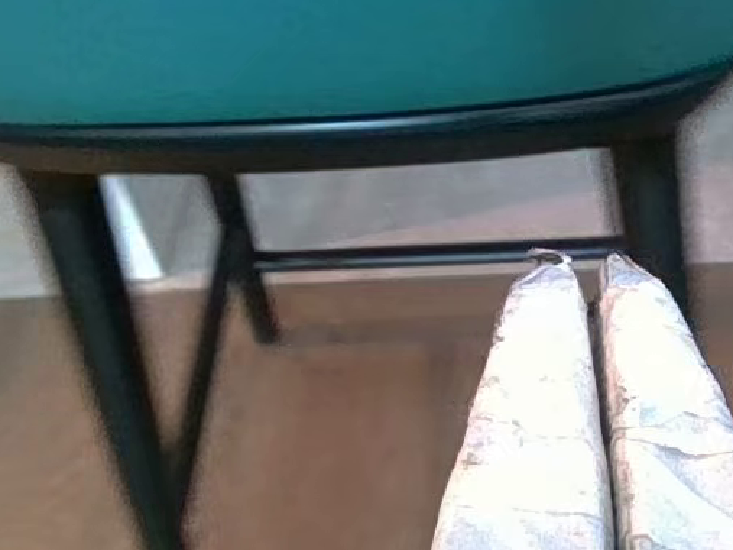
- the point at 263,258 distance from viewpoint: 93 cm
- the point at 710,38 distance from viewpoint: 32 cm
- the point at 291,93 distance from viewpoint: 33 cm
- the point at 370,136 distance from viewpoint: 34 cm
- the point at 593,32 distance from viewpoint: 30 cm
